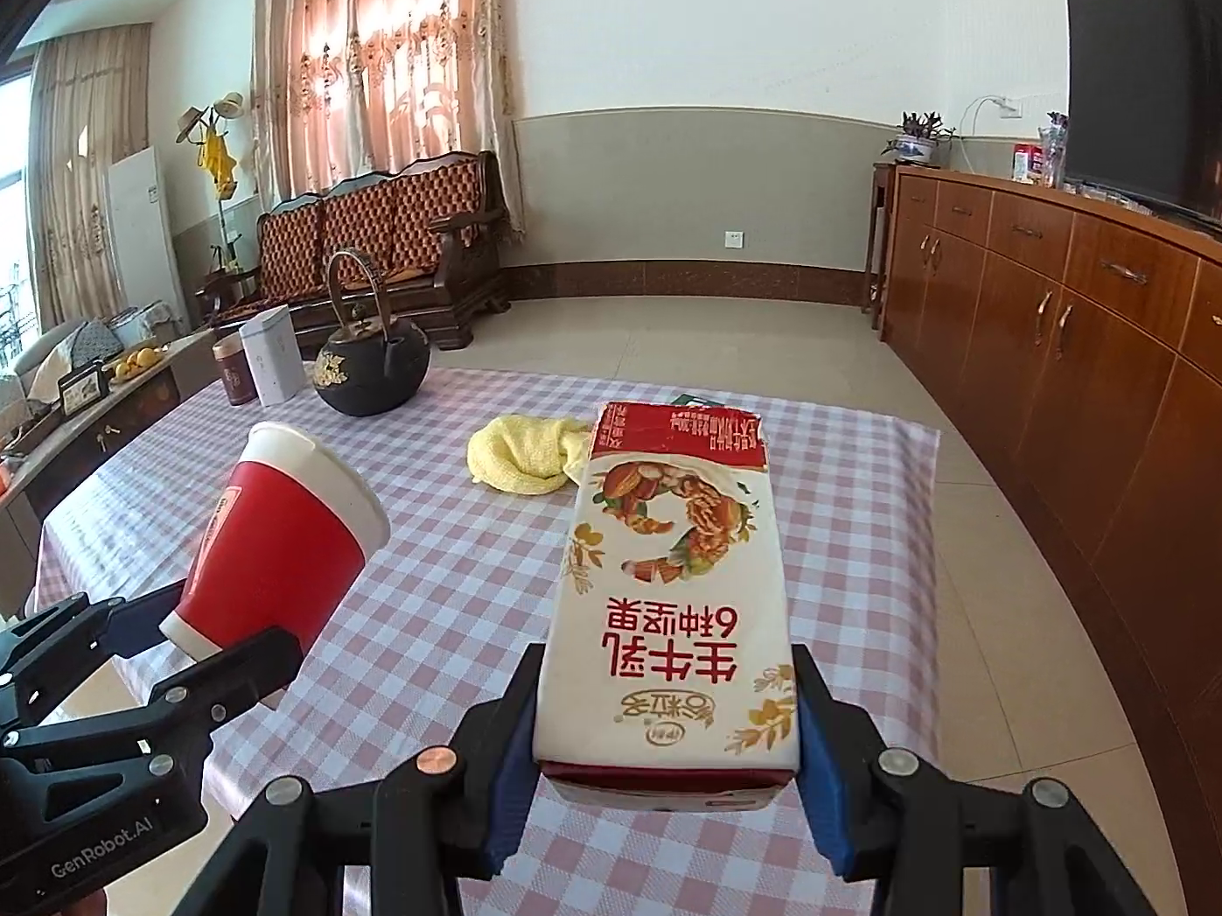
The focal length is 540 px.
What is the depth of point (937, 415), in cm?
151.2
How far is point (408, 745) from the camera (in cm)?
23.5
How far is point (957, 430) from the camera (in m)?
1.430
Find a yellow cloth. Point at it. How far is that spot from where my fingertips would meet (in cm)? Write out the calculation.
Where the fingertips would meet: at (666, 667), depth ≈ 12.9 cm
Yellow cloth: at (514, 454), depth ≈ 38.1 cm
Ahead = object depth − fingertip depth = 38.1 − 12.9 = 25.2 cm
Right of the fingertips ≈ -10.9 cm
Down from the fingertips ≈ -8.4 cm
Distance = √(ahead² + right² + down²) = √(25.2² + (-10.9)² + (-8.4)²) = 28.7 cm
